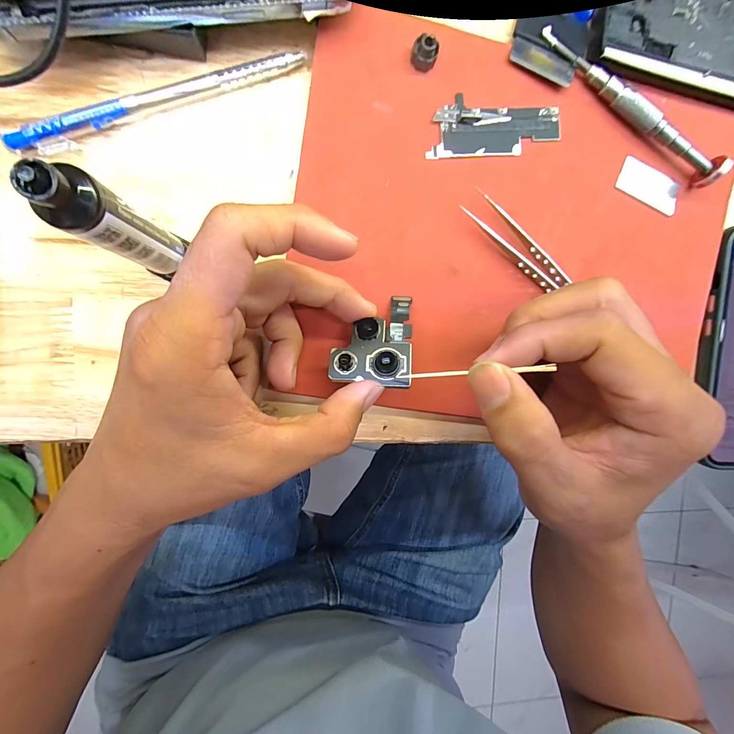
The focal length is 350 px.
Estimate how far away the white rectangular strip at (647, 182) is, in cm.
19.8
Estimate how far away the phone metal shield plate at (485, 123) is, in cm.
18.0
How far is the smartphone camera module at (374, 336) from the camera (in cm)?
17.1
